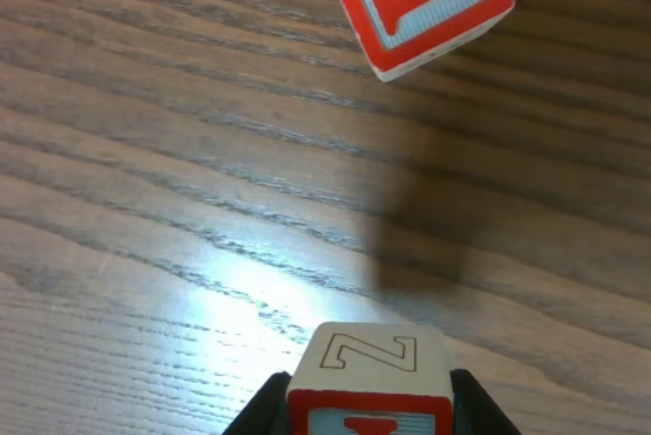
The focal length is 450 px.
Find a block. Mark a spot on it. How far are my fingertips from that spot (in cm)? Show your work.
Where the fingertips would meet: at (360, 405), depth ~ 9.5 cm
Block: at (370, 394), depth ~ 7.7 cm
Ahead = object depth - fingertip depth = 7.7 - 9.5 = -1.8 cm
Right of the fingertips ~ 0.2 cm
Down from the fingertips ~ -0.9 cm
Straight-line distance = sqrt(ahead**2 + right**2 + down**2) = sqrt((-1.8)**2 + 0.2**2 + (-0.9)**2) = 2.0 cm
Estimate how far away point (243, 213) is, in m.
0.13
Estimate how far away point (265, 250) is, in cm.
13.4
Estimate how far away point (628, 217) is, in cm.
12.3
